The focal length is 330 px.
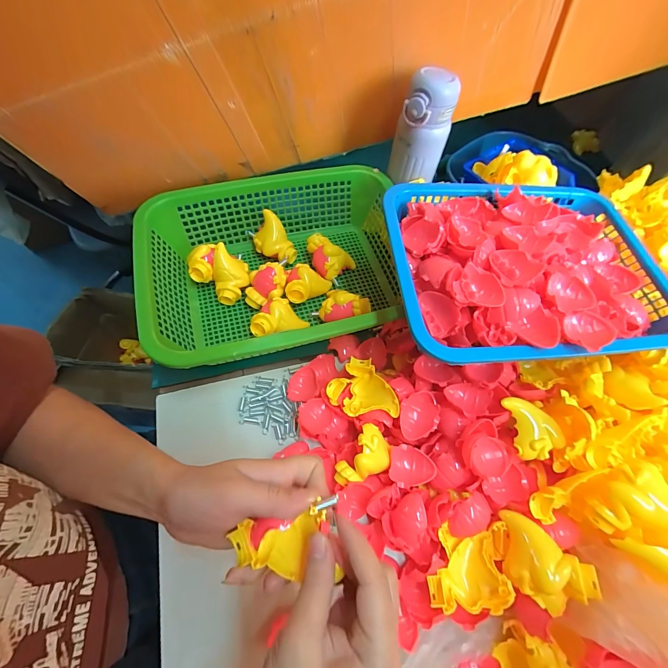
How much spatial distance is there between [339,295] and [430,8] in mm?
331

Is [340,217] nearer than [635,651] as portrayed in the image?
No

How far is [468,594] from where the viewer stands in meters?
0.287

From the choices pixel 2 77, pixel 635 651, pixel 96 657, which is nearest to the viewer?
pixel 635 651

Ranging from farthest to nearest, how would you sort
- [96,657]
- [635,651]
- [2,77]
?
[2,77], [96,657], [635,651]

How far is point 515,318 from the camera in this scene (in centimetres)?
30.4

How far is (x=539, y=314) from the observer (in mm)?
297

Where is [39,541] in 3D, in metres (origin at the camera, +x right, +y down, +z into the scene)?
(-0.205, 0.144, 0.229)

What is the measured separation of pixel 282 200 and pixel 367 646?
0.492 m

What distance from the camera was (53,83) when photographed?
14.64 inches

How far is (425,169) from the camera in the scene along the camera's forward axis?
452 mm

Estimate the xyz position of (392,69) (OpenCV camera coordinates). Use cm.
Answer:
(7.2, -32.6, 40.4)

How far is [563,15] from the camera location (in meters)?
0.375

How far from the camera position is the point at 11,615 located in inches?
8.22

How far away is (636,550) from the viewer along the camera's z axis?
243mm

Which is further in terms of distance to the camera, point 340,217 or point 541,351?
point 340,217

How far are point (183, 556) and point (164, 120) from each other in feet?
1.672

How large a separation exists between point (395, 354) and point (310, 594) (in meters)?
0.265

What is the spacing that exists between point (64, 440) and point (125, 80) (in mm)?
387

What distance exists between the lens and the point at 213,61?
14.03 inches

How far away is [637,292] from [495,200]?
17.9 cm

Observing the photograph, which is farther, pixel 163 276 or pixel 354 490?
pixel 163 276

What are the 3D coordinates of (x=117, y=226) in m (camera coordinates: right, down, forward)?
(-0.591, -0.294, 0.897)
